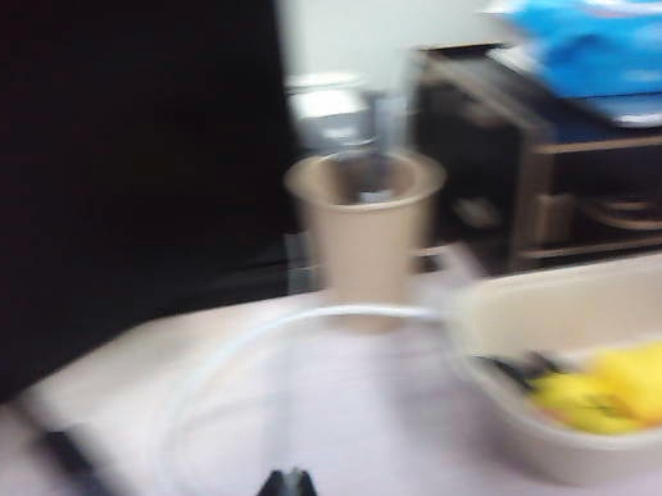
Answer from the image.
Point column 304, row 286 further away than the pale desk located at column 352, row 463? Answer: yes
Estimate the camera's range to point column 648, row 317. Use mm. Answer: Around 330 millimetres.
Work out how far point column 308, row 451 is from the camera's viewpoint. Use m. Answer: The camera is 0.273 metres from point column 308, row 451.
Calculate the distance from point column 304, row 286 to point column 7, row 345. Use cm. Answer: Approximately 18.2 centimetres.
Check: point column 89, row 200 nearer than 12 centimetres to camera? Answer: no
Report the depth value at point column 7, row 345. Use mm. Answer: About 238 millimetres.
